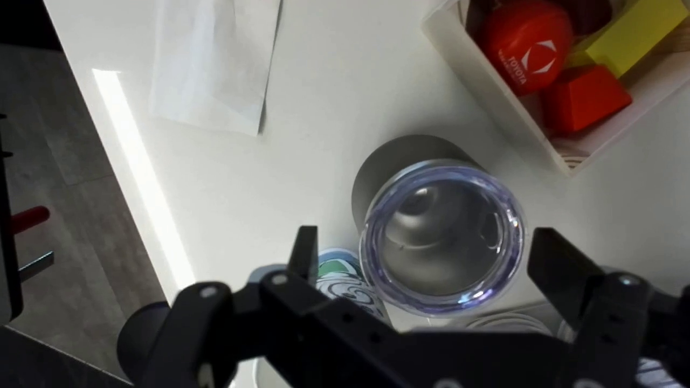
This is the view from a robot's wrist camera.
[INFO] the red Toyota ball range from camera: 9.2 inches
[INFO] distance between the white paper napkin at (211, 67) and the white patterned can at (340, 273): 7.0 inches
